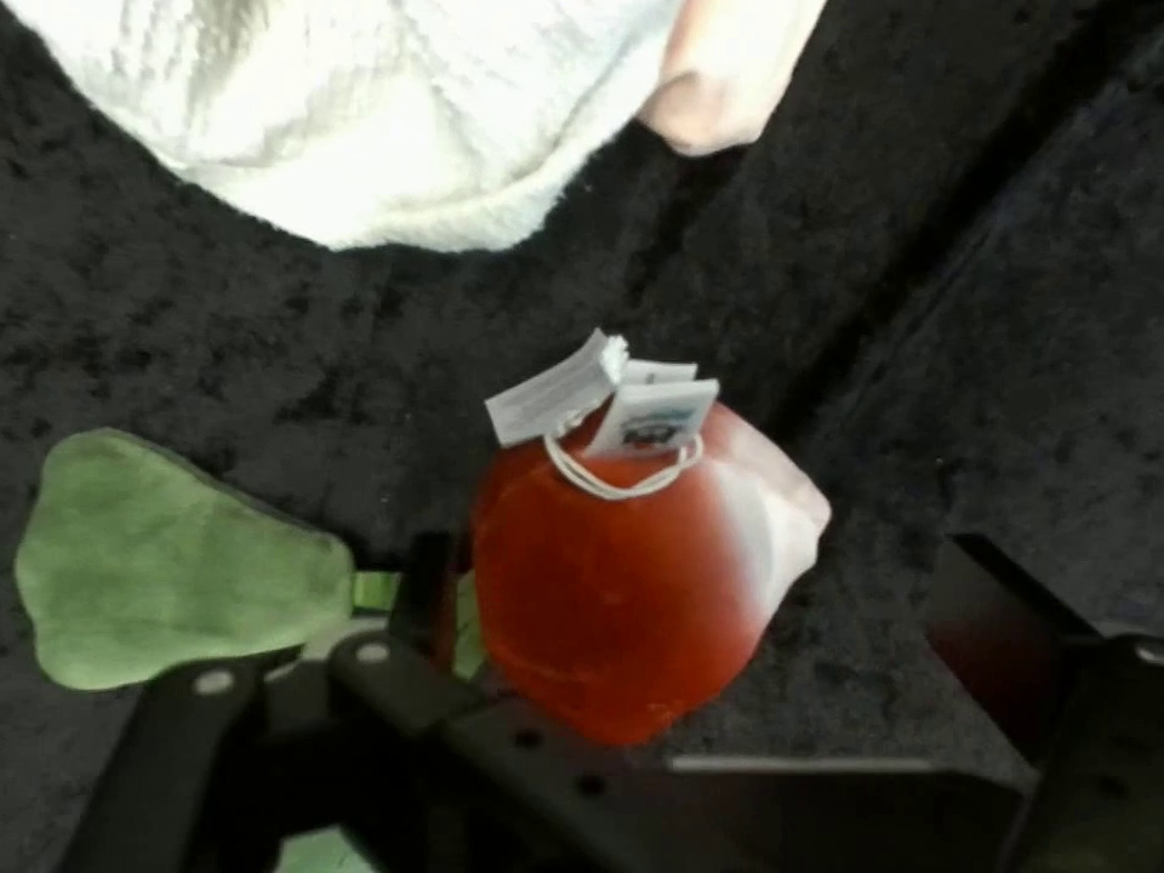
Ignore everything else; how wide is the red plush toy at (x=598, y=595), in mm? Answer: 89
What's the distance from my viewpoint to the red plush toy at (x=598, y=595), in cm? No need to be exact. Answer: 17
